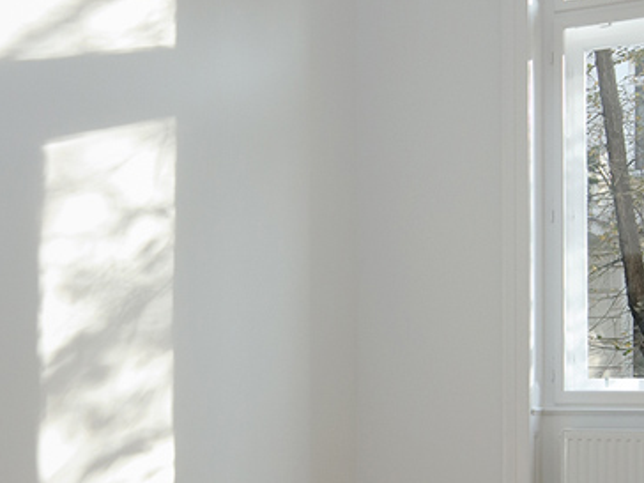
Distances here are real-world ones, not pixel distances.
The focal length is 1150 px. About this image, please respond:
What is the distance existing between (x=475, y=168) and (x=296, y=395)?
4.12ft

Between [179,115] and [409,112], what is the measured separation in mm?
1485

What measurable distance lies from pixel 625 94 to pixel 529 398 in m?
1.37

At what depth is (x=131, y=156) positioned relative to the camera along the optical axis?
370cm

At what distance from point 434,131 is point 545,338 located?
1.02 meters

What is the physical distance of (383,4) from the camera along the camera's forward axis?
5.26 meters

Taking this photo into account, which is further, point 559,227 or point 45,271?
point 559,227

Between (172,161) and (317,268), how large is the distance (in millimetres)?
1142

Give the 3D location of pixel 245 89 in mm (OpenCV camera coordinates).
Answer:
(-294, -579, 4383)

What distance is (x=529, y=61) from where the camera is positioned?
491cm

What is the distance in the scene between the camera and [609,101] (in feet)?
16.5

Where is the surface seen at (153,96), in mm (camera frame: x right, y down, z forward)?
(-564, -484, 3827)

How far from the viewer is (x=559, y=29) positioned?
199 inches

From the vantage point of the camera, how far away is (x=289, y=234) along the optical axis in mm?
4663

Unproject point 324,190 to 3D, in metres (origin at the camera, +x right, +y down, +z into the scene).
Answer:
(0.01, -0.22, 4.96)

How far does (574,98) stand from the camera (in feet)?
16.7

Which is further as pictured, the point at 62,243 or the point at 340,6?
the point at 340,6

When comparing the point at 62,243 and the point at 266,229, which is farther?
the point at 266,229

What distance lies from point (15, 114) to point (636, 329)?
9.36ft

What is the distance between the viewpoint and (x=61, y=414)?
11.0ft

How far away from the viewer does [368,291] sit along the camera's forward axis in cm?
520
